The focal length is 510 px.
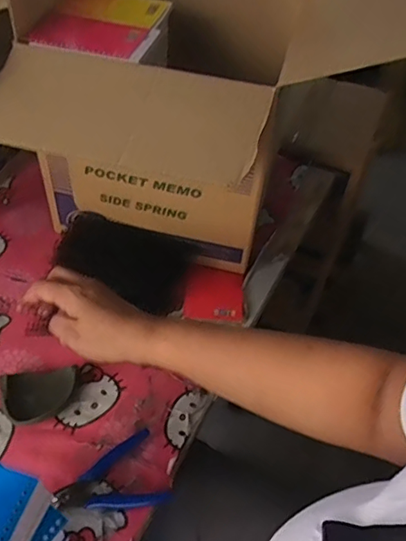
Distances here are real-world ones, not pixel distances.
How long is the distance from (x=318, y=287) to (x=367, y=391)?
0.858 m

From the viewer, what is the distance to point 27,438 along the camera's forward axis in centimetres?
57.2

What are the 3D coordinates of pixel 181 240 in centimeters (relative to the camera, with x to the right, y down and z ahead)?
(-3.1, -4.3, 72.9)

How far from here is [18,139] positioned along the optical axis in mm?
510

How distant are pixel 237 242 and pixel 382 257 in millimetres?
1241

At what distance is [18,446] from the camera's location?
0.565 meters

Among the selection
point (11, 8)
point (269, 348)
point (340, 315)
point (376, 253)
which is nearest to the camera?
point (269, 348)

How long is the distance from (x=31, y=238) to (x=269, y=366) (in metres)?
0.485

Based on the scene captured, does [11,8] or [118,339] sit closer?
[118,339]

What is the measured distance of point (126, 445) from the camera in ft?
1.897

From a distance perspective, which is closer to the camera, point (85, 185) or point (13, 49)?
point (13, 49)

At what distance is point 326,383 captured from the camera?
423 mm

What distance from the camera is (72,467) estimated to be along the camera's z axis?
1.838ft

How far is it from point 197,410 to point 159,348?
188 mm

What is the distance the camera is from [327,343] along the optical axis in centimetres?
43.9

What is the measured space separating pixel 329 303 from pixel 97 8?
118.0 cm

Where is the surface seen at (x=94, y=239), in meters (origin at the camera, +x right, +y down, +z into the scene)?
(-0.151, -0.043, 0.717)

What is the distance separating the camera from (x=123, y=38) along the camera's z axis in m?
0.596

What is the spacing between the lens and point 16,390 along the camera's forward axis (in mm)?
594

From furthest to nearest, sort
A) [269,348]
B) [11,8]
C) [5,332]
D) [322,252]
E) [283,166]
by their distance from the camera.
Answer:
[322,252] > [283,166] > [5,332] > [11,8] > [269,348]

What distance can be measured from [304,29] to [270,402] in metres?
0.552

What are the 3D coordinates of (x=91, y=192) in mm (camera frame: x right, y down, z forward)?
(-153, -107, 708)

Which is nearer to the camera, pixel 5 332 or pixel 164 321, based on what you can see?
pixel 164 321
